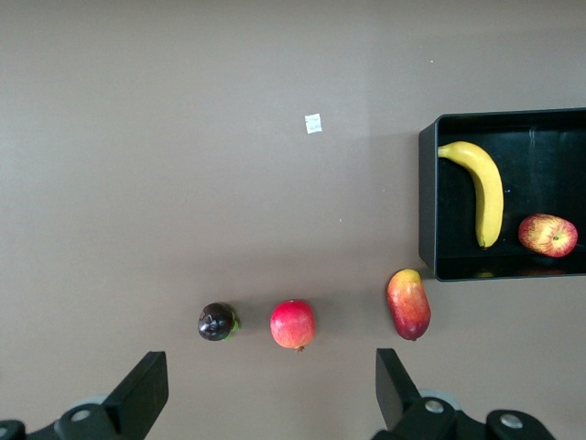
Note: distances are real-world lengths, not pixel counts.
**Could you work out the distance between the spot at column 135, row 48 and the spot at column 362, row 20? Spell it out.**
fifteen inches

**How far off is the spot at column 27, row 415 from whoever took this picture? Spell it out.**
twenty-seven inches

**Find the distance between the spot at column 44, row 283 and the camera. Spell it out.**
twenty-five inches

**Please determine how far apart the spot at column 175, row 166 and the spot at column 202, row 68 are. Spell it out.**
seven inches

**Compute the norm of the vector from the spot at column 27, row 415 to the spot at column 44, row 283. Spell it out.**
eleven inches

